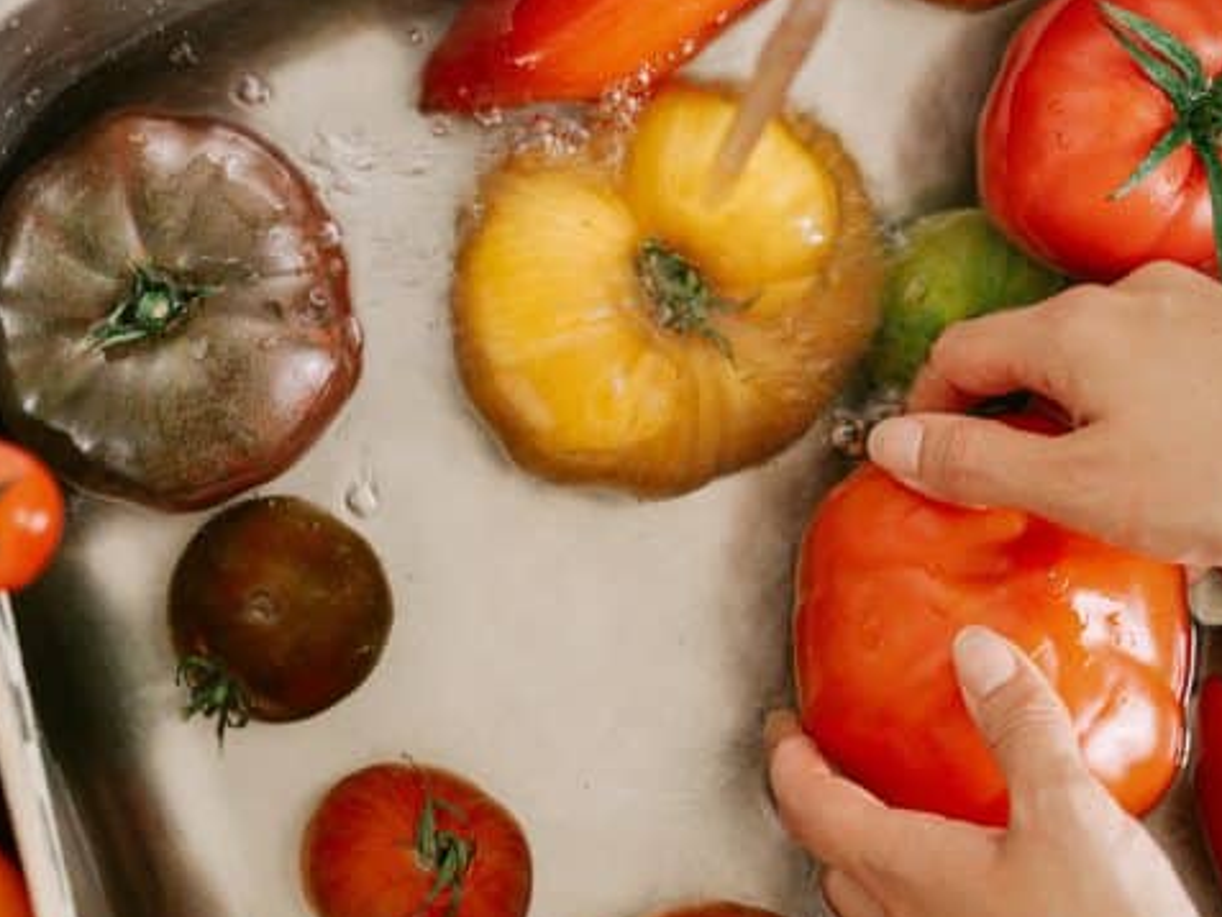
Would a 190 millimetres slot accommodate the yellow tomato at (x=667, y=298) widthwise? (Y/N)

Y

Please report the distance between the lens and the yellow tomato at (x=667, y=298). (Unit: millimeters) Reply in plain English.

Maybe 549 millimetres.

